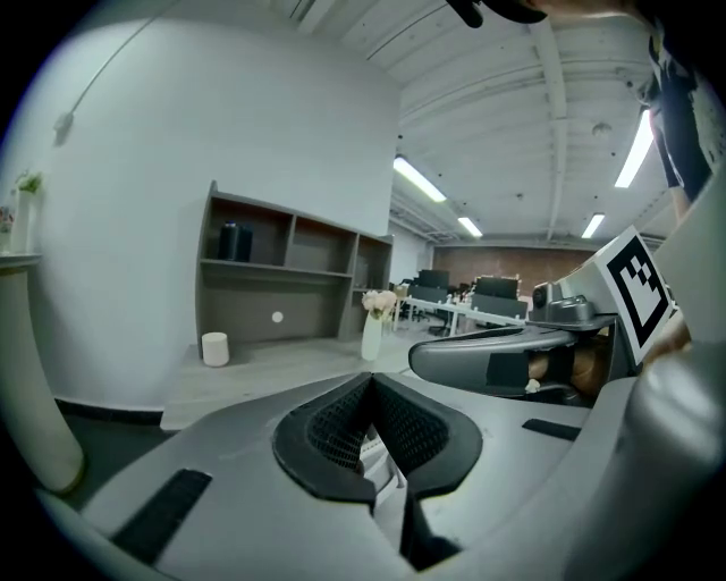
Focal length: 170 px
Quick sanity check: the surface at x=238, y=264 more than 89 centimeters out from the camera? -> No.
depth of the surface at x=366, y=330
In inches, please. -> 26.8 inches.
